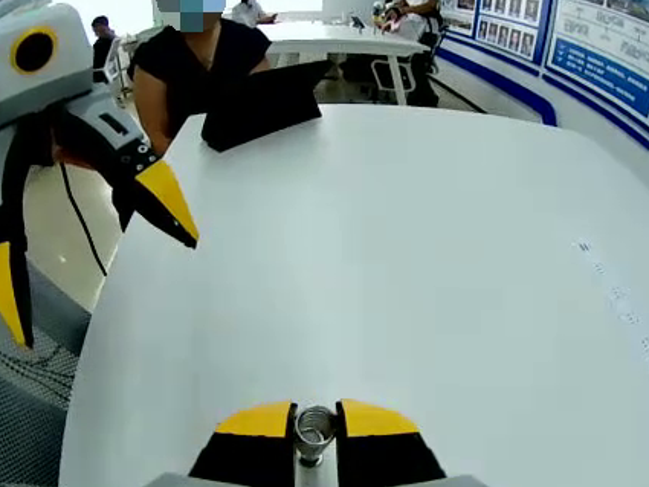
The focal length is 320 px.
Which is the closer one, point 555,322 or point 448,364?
point 448,364

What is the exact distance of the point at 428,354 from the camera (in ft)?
0.776

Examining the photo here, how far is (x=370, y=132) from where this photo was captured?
1.798ft

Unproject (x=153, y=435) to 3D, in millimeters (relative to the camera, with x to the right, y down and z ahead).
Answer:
(-121, 136, 176)

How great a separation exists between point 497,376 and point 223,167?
428 millimetres

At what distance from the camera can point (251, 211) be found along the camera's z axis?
0.366 metres

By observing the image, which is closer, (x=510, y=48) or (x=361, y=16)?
(x=510, y=48)

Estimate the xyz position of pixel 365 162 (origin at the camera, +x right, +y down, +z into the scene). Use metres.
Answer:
(0.061, -0.119, 0.461)

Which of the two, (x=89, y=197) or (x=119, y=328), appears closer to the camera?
(x=119, y=328)

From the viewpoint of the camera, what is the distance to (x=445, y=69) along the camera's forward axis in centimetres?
348.1

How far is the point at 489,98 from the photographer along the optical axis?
2775 millimetres

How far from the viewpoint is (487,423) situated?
0.623 feet

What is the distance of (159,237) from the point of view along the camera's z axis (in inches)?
13.04

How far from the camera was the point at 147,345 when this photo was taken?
231mm

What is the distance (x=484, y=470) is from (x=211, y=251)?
314mm

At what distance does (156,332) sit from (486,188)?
17.76 inches

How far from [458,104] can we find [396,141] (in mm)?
3302
